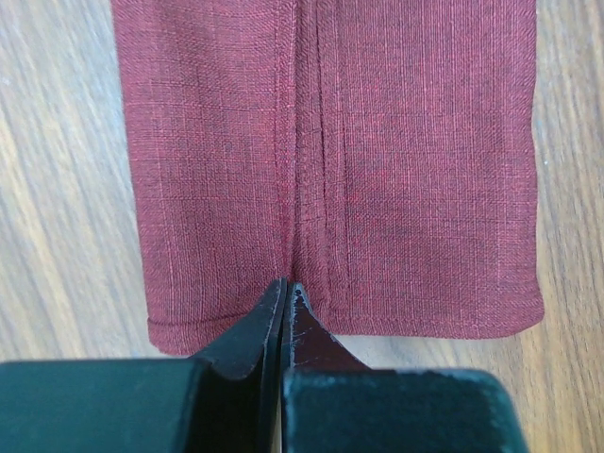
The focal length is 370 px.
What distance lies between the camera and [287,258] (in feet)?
0.507

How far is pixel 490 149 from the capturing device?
0.495 feet

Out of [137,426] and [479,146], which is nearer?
[137,426]

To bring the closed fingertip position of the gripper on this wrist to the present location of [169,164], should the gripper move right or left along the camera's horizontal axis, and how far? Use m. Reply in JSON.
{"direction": "left", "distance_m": 0.046}

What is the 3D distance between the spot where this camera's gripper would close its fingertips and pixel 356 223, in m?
0.040

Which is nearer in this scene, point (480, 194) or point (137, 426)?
point (137, 426)

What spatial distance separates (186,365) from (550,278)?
0.179m

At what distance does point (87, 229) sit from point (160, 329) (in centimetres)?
5.7

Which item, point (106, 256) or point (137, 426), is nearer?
point (137, 426)

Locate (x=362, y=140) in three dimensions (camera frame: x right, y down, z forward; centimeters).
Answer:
(2.2, -3.7, 15.0)

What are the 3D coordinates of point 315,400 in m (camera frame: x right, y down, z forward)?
(0.001, 0.015, 0.032)

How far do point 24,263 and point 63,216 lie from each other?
29mm

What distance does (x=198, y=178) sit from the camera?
0.148 meters

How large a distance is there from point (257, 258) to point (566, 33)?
16.0 centimetres

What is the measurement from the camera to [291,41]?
14.1 centimetres

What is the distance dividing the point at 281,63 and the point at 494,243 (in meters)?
0.115

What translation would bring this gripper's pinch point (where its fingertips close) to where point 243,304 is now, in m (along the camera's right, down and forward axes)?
(-0.019, 0.008, 0.010)

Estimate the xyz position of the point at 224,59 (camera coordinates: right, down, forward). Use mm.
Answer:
(-34, -68, 146)

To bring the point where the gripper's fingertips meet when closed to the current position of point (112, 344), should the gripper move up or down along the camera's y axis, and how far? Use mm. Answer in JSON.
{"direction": "down", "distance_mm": 29}

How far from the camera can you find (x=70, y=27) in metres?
0.152

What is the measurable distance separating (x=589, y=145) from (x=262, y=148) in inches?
5.56

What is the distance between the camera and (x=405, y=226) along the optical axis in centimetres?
15.6

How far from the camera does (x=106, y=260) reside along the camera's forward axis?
164 mm

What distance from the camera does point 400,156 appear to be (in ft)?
0.497

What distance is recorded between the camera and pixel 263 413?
0.222ft
